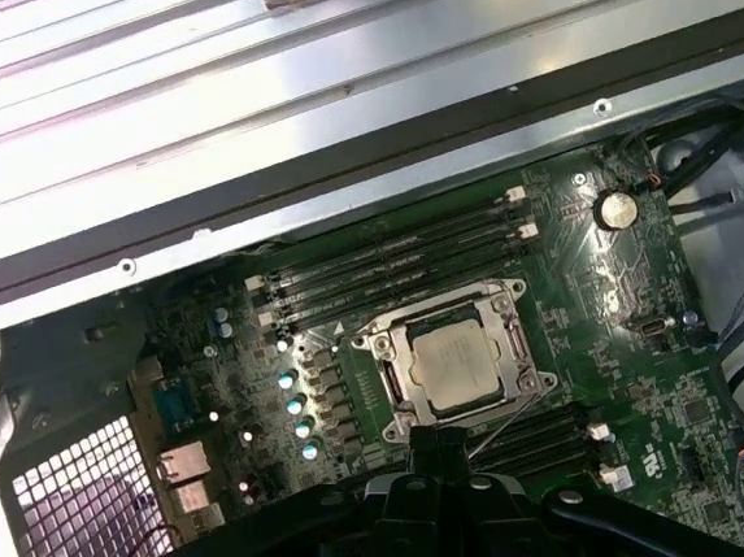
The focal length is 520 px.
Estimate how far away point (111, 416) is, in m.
0.243
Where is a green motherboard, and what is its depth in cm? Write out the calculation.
Position in the image: (278, 375)
Edges: (209, 484), (704, 343)
Span in pixels = sqrt((704 - 209)^2 + (484 - 343)^2) = 515 px
Real span: about 27.9 cm
Depth = focal length * real span / span in pixels = 520 * 27.9 / 515 = 28.2 cm
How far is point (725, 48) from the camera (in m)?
0.141
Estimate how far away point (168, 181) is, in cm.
31.6
